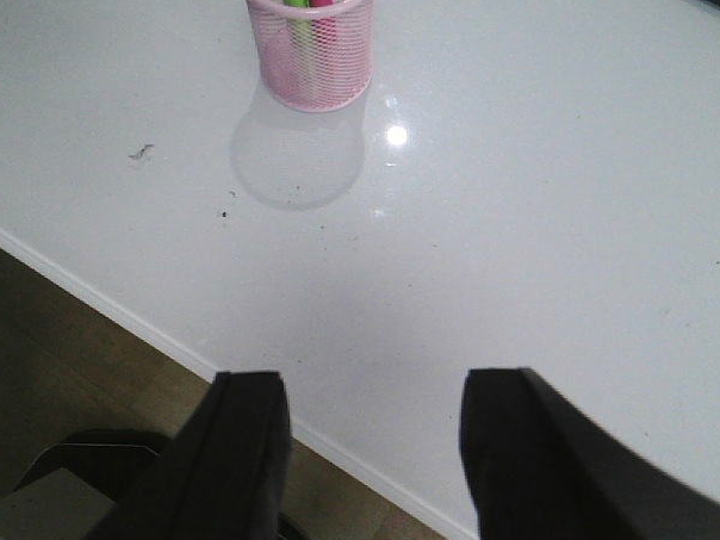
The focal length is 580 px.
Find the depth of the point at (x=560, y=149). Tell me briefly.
In camera coordinates, the point at (x=560, y=149) has a depth of 0.395 m.
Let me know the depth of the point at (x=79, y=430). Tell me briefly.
The estimated depth of the point at (x=79, y=430) from the camera is 1.113 m.
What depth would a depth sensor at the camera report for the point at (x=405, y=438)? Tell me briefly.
The point at (x=405, y=438) lies at roughly 0.330 m from the camera.
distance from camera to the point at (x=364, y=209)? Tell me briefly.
From the lens, the point at (x=364, y=209) is about 0.381 m away.
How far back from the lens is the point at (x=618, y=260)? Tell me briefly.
From the viewpoint of this photo, the point at (x=618, y=260) is 0.366 m away.
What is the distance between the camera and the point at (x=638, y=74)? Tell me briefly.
From the lens, the point at (x=638, y=74) is about 0.415 m away.
